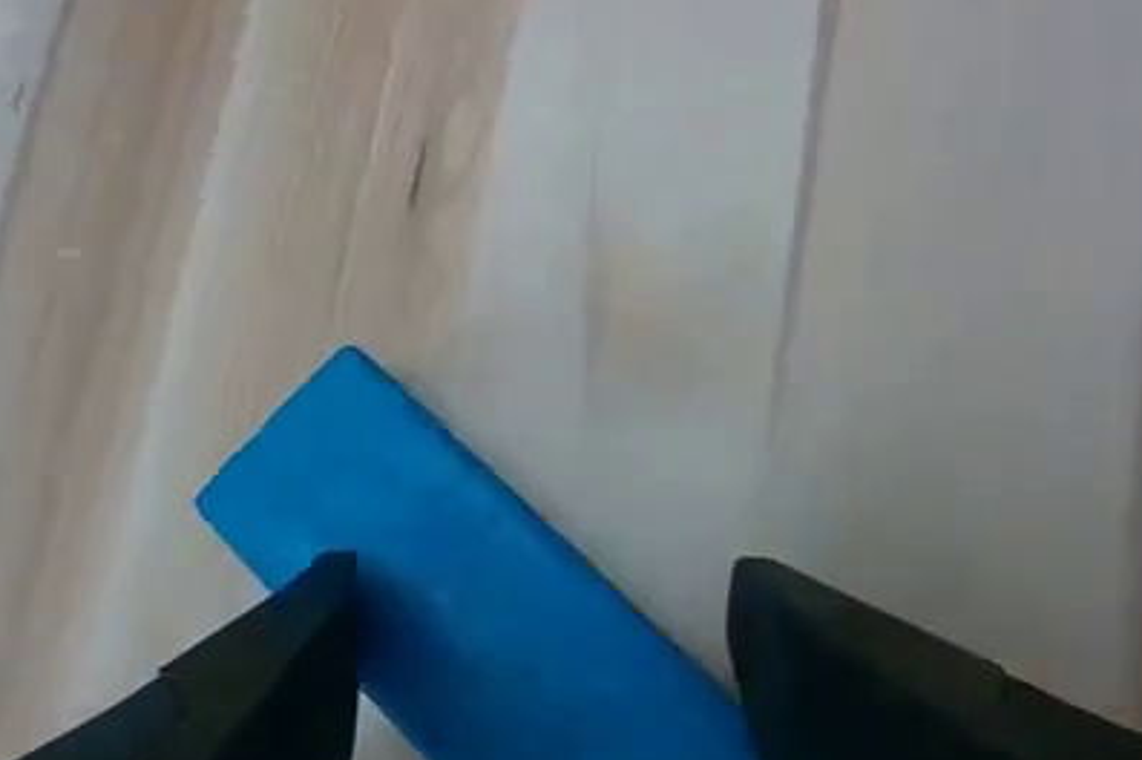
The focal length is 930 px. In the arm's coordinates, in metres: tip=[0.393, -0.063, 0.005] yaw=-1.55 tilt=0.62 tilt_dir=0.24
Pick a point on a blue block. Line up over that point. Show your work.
Blue block: at (478, 654)
Where the gripper would land: (542, 612)
Gap right in the picture ≈ -0.006 m
Gap up in the picture ≈ -0.005 m
Picture right, in the arm's axes = (cos(yaw), sin(yaw)) = (cos(-1.55), sin(-1.55)) = (0.021, -1.000)
Picture up, in the arm's axes = (-sin(yaw), cos(yaw)) = (1.000, 0.021)
Move = gap right × picture right + gap up × picture up = -0.006 × (0.021, -1.000) + (-0.005) × (1.000, 0.021) = (-0.005, 0.006) m
Target = tip + move = (0.393, -0.063) + (-0.005, 0.006) = (0.388, -0.057) m
Distance to move = √((-0.005)² + 0.006²) = 0.008 m
Lined up already (within 0.02 m)? 0.008 < 0.02, so yes
